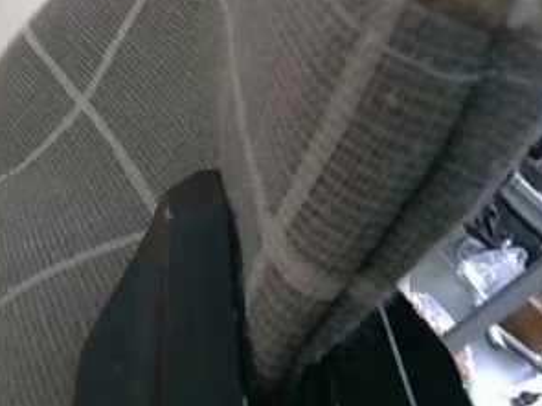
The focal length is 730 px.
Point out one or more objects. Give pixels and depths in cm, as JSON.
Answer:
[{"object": "grey plaid pouch", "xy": [169, 81], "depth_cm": 11.3}]

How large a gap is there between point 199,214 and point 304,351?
0.058 feet

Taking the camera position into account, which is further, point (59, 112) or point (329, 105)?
point (59, 112)

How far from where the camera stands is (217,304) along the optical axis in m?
0.064

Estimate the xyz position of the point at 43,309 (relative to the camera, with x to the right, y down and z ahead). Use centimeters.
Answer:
(-3.2, 1.5, 10.0)

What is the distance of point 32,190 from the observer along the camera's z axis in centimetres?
12.1

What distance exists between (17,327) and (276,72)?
5.6 centimetres

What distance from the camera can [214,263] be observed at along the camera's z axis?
6.8 cm

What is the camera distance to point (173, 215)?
73mm

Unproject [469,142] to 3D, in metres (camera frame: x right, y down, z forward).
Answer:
(0.016, -0.005, 0.060)

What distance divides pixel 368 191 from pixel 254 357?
0.059 ft

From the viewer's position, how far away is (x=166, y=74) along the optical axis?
114 mm

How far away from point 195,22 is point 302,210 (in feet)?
0.203

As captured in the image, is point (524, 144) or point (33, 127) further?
point (33, 127)

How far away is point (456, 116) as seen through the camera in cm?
5.9

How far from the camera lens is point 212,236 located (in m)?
0.071

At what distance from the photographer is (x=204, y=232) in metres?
0.071
